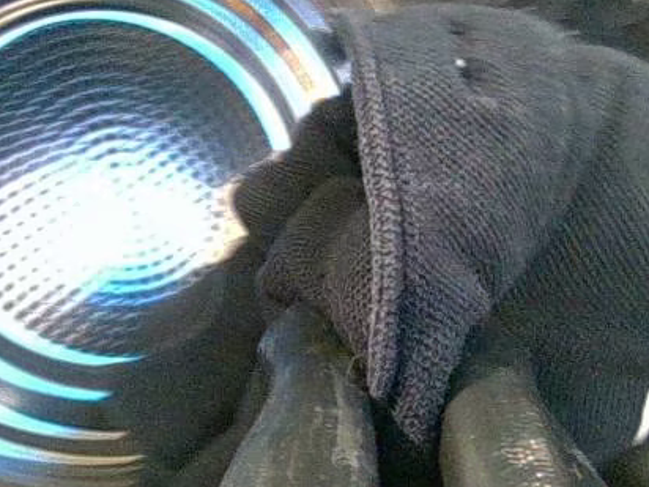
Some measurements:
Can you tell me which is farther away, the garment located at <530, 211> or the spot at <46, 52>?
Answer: The spot at <46, 52>, I'd say.
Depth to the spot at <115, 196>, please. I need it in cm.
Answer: 53.2 cm or so.
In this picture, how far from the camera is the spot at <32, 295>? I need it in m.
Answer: It's roughly 0.501 m from the lens.
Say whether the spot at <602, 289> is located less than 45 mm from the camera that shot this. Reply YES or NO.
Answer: NO
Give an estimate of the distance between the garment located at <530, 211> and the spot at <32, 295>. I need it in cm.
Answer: I get 49.8 cm.
